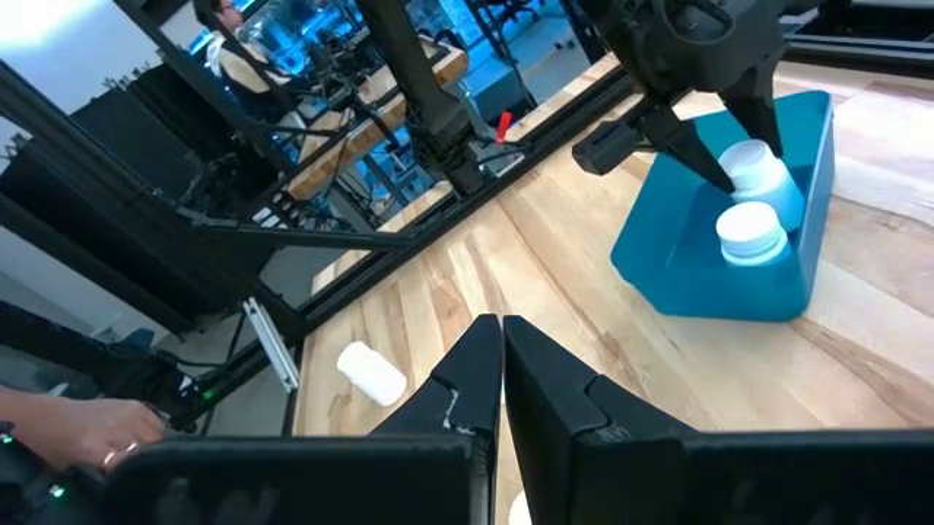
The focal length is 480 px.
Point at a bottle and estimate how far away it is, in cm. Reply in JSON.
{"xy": [756, 172], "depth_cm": 33.8}
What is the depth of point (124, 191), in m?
0.60
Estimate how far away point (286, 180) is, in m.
1.77
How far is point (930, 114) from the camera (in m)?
0.37
